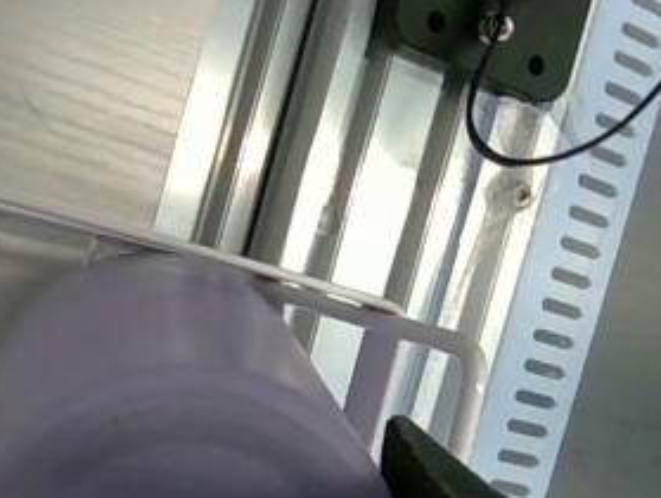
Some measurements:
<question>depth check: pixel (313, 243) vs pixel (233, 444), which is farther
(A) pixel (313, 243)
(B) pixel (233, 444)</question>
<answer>A</answer>
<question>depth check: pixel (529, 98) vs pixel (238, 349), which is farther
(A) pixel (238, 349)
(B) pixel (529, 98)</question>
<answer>B</answer>
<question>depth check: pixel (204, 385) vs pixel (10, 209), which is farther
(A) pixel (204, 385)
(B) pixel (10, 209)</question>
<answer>B</answer>
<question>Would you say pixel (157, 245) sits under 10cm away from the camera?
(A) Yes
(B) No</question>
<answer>B</answer>
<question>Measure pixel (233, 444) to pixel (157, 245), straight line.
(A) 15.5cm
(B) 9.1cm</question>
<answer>A</answer>
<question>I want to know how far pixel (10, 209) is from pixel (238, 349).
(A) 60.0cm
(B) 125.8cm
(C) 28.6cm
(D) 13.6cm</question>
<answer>D</answer>
